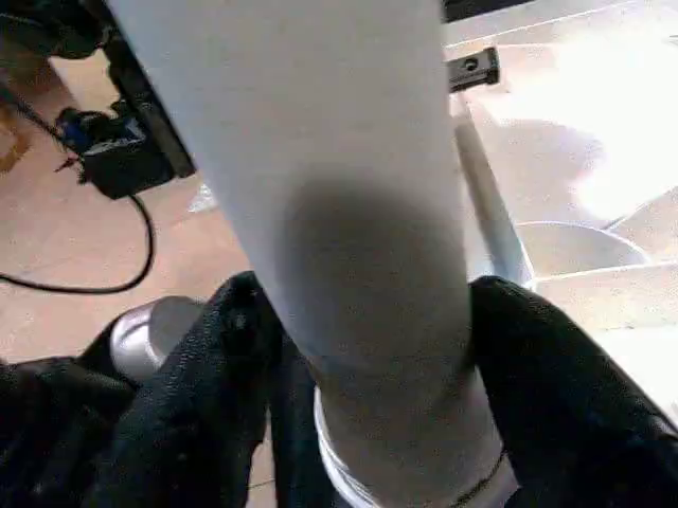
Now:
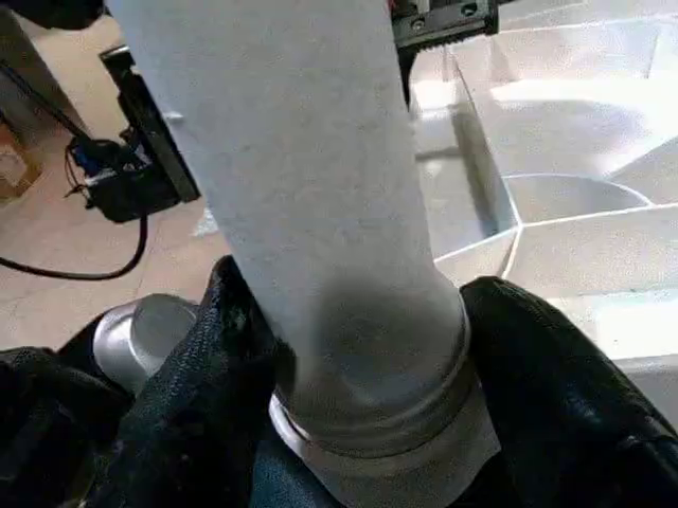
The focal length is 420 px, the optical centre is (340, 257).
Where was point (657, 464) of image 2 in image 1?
on the gripper
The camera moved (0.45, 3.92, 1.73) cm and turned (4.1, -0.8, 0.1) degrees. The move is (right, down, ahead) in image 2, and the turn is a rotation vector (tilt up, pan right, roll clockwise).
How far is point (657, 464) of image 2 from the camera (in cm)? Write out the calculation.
Same point in image 1: it moves with the camera, so can't triangulate
Estimated depth ≈ 5.5 cm
